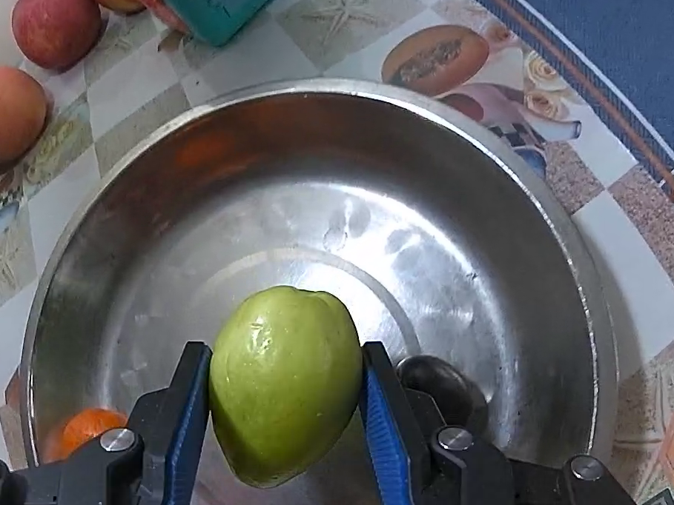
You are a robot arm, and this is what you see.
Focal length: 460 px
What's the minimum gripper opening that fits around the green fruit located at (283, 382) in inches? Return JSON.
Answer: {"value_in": 1.4}
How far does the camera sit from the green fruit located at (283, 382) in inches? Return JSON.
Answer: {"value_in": 3.9}
